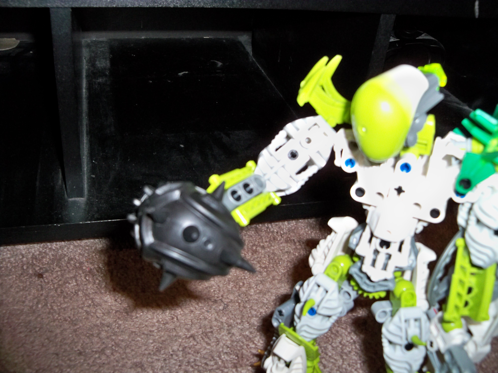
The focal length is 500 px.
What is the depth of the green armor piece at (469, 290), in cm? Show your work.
Edges: (463, 238), (446, 332)
Physical span ≈ 4.7 cm
Span in pixels = √((463 - 446)² + (332 - 238)²) = 96 px
Distance from the camera = focal length · physical span / span in pixels = 500 · 4.7 / 96 = 24.5 cm
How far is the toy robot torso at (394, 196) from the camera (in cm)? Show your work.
Edges: (470, 139), (371, 279)
Physical span ≈ 8.0 cm
Span in pixels = √((470 - 371)² + (279 - 139)²) = 171 px
Distance from the camera = focal length · physical span / span in pixels = 500 · 8.0 / 171 = 23.4 cm
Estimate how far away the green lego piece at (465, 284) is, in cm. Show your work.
Edges: (463, 238), (446, 331)
Physical span ≈ 4.7 cm
Span in pixels = √((463 - 446)² + (331 - 238)²) = 95 px
Distance from the camera = focal length · physical span / span in pixels = 500 · 4.7 / 95 = 24.7 cm
